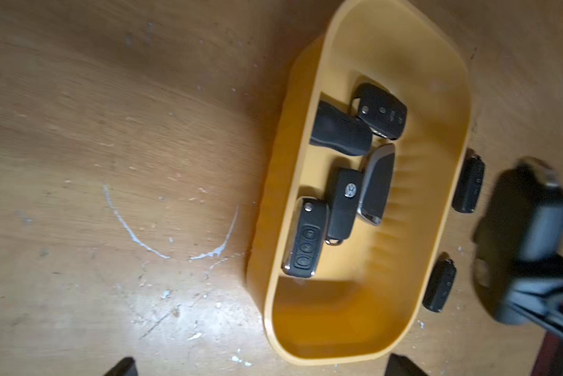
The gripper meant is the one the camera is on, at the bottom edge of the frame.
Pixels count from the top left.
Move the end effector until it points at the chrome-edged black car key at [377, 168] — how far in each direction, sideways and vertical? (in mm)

119 millimetres to the right and 14 millimetres up, roughly.

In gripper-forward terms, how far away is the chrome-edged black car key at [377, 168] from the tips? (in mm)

The chrome-edged black car key at [377, 168]: 193 millimetres.

